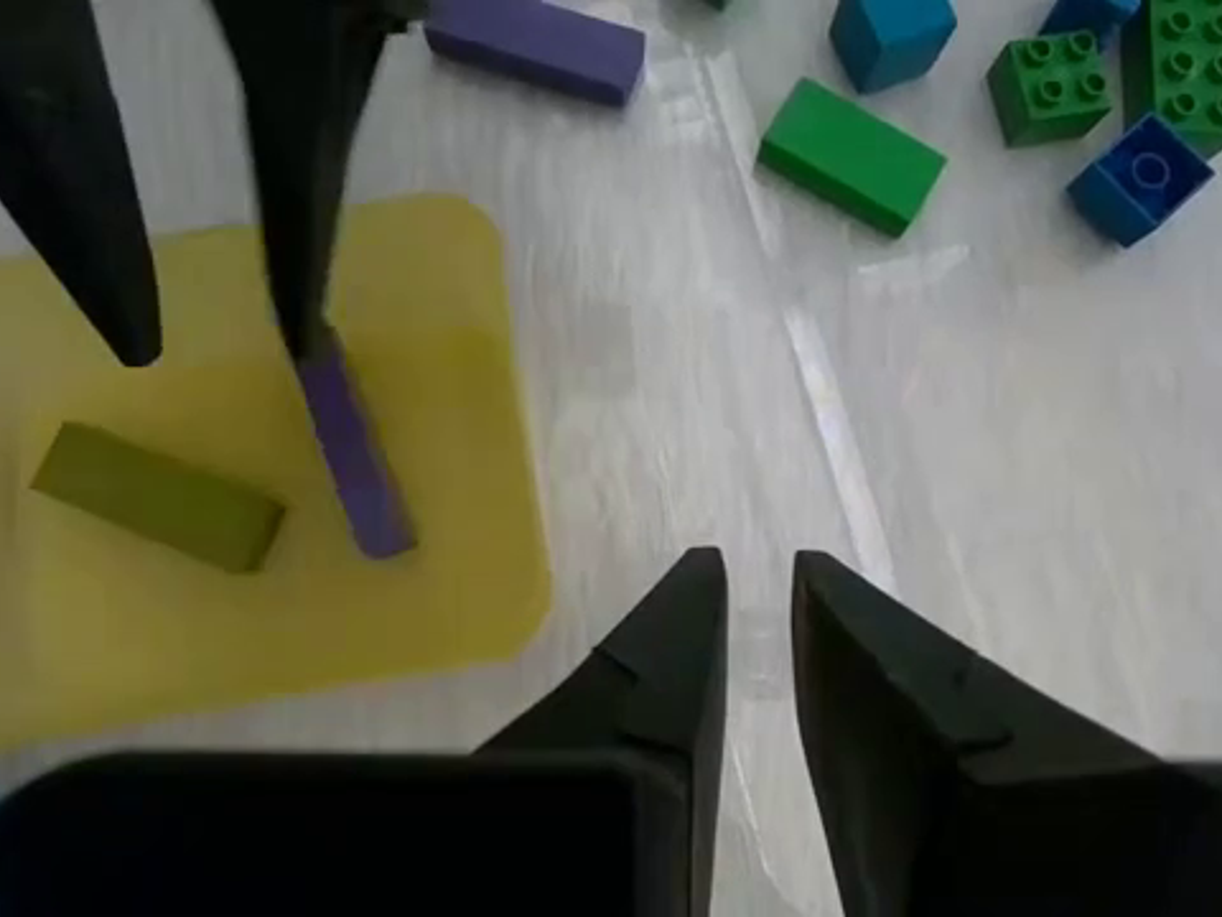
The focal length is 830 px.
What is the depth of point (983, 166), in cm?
31.0
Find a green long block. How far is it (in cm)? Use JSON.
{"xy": [194, 510], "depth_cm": 25.5}
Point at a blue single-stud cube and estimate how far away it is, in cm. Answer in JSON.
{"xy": [1149, 174], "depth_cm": 29.2}
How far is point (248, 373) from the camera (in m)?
0.285
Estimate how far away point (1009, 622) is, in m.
0.286
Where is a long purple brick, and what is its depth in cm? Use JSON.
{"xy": [528, 39], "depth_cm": 29.4}
